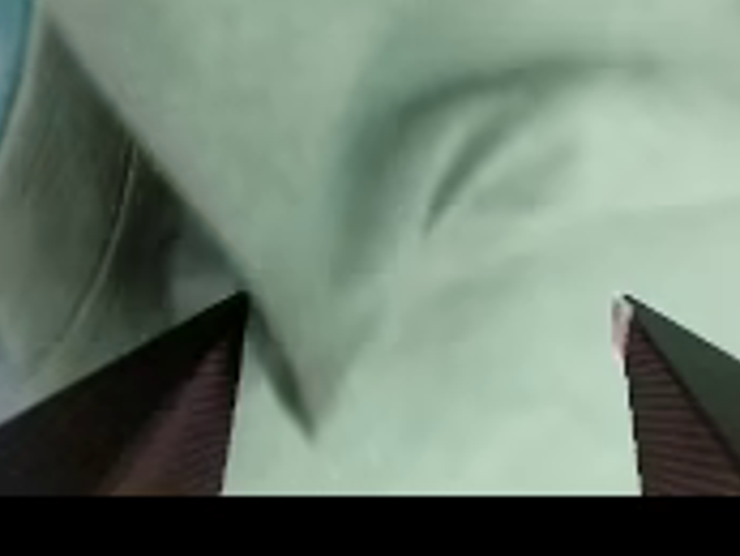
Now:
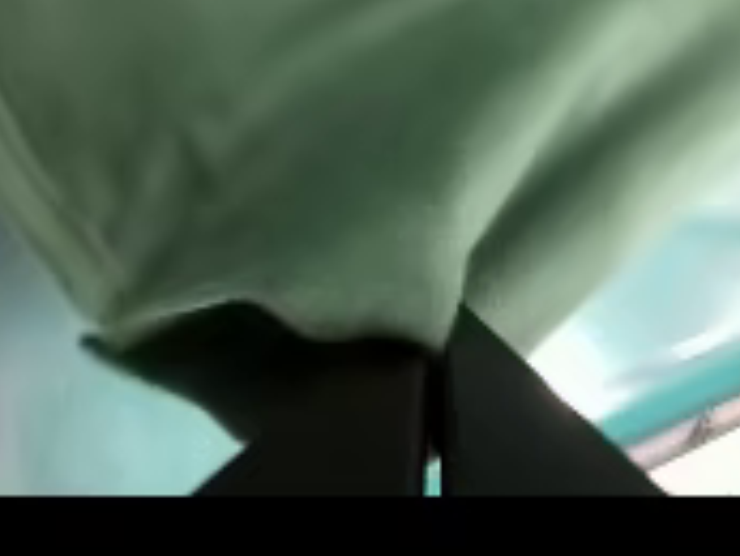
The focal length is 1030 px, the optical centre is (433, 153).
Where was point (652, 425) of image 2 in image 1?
out of view
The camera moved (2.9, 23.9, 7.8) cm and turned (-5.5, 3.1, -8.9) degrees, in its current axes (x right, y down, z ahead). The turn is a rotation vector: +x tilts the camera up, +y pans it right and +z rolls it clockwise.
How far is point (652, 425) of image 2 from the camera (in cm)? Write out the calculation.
Same point in image 1: out of view, so can't triangulate
Depth ≈ 38.4 cm
